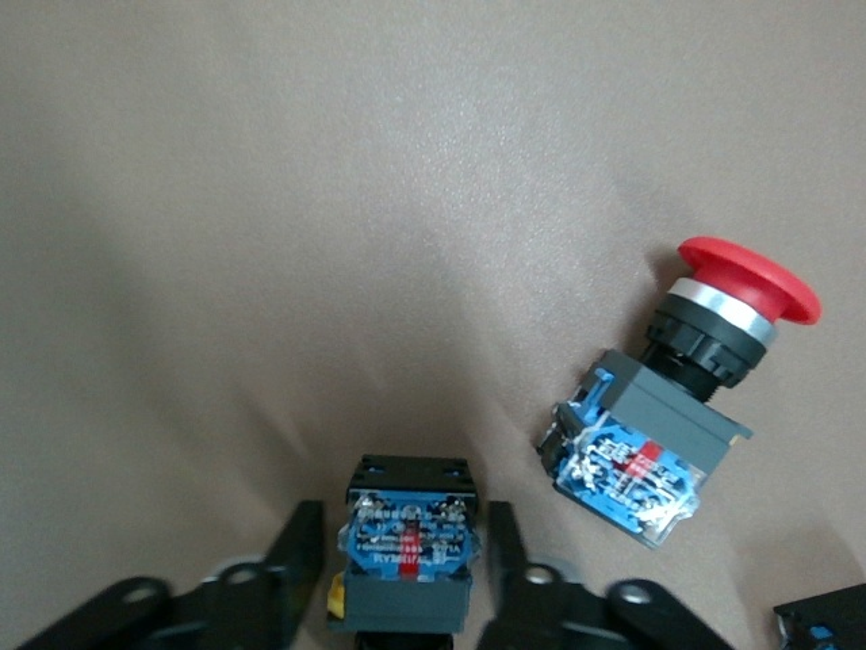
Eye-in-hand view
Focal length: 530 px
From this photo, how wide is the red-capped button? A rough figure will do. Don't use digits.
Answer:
eleven millimetres
